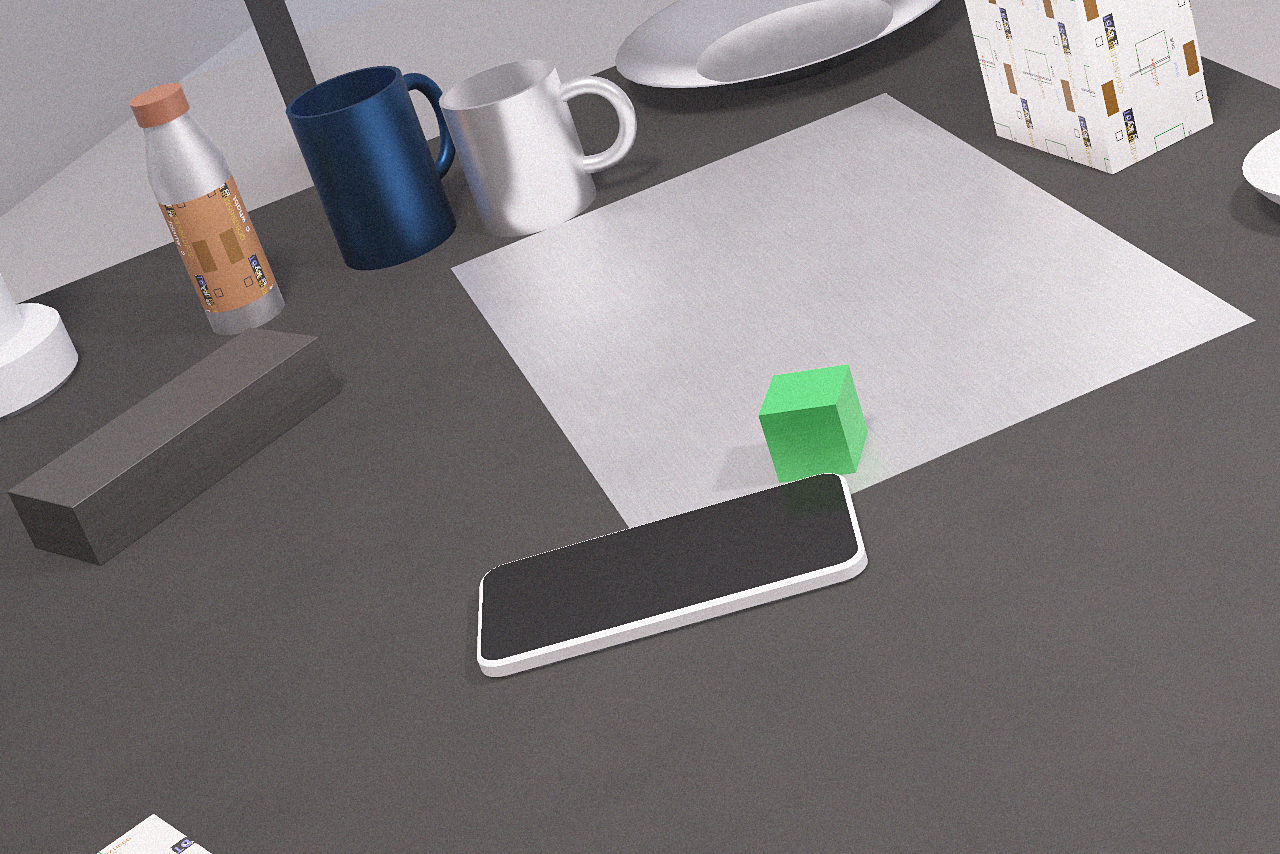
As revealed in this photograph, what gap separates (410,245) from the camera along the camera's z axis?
1.284m

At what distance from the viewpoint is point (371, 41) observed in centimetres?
523.6

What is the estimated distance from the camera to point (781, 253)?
44.85 inches

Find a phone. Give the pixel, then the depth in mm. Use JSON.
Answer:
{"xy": [668, 574], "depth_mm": 880}

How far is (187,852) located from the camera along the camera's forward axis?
77.5 cm

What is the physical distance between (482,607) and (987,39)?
1.456 ft

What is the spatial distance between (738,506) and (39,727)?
0.311m

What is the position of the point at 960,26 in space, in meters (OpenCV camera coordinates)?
(0.195, -0.244, 1.355)

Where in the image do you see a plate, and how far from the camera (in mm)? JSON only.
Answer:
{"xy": [757, 40], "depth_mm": 1434}

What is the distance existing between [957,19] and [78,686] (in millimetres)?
699

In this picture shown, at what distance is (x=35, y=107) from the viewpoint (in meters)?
4.999

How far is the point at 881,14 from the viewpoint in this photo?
140.6 centimetres

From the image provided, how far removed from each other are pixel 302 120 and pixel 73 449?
0.255m

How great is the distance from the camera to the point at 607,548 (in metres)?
0.913

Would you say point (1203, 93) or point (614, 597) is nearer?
point (614, 597)

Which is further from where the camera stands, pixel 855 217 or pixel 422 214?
pixel 422 214

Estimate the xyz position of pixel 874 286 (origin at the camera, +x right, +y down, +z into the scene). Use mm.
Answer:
(113, -68, 1073)

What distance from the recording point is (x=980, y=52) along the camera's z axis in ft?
3.819

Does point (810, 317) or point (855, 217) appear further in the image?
point (855, 217)
